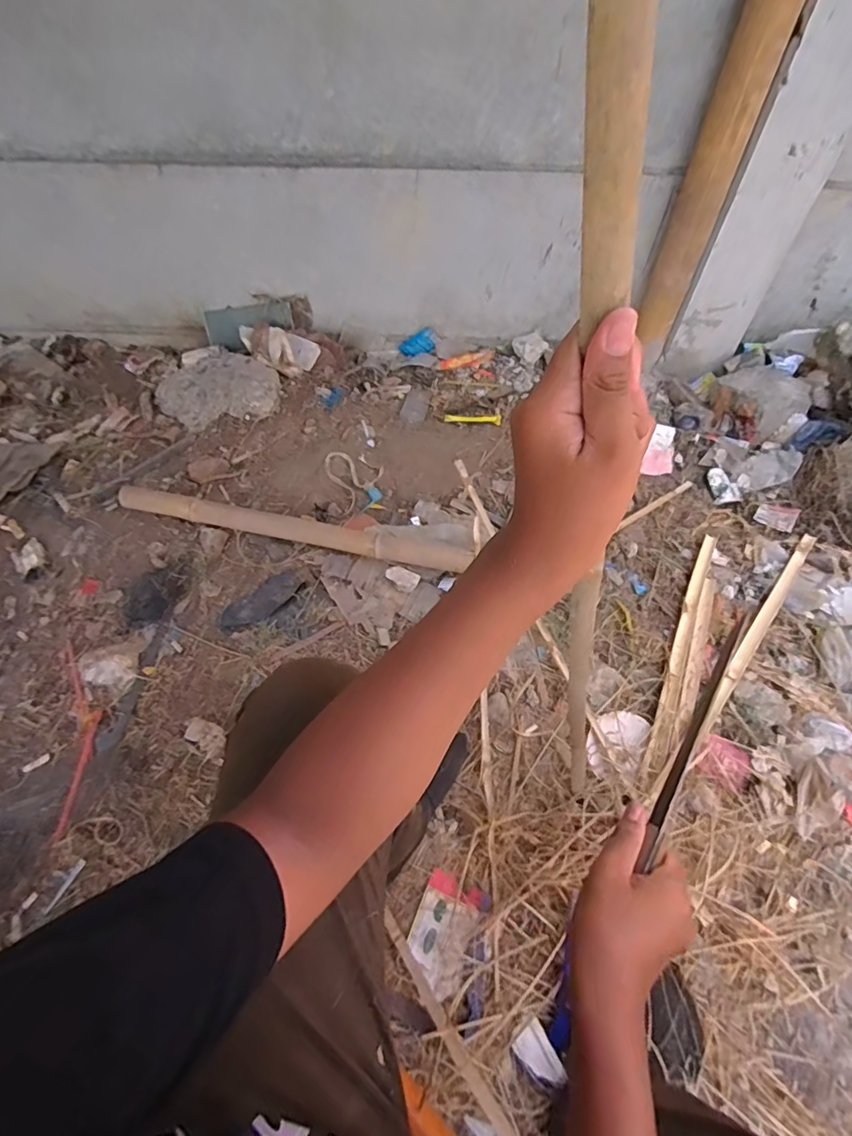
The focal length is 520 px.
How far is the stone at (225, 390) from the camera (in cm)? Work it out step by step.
Opposite edges: (154, 401), (279, 376)
True size ≈ 32.1 cm
Apparent size = √((279 - 154)² + (401 - 376)²) = 127 px
Distance from the camera = focal length · true size / apparent size = 520 · 32.1 / 127 = 131.4 cm
